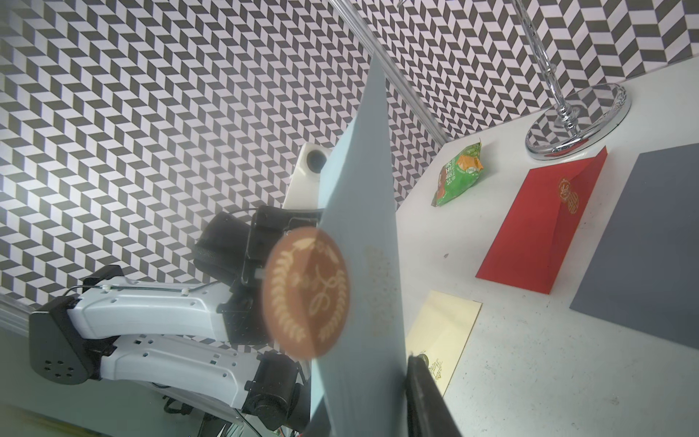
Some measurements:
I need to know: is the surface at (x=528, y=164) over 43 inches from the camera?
No.
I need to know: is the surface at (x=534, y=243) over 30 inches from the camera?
No.
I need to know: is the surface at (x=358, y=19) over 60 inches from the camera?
No.
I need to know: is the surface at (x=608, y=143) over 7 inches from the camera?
Yes.
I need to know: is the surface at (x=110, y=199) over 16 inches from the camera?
Yes.
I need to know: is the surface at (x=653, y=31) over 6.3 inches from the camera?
Yes.
